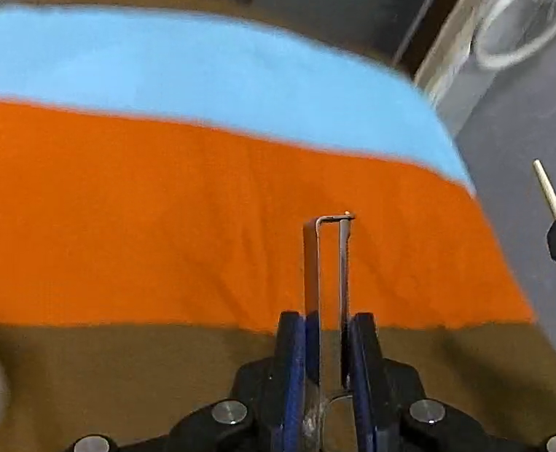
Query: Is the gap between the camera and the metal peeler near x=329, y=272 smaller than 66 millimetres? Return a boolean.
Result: false
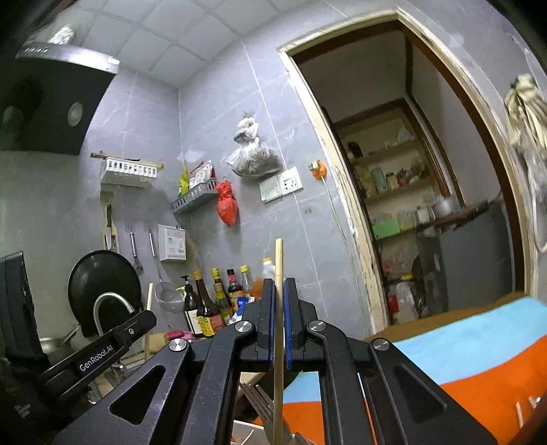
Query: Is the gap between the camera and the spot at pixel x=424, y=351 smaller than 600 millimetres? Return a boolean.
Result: true
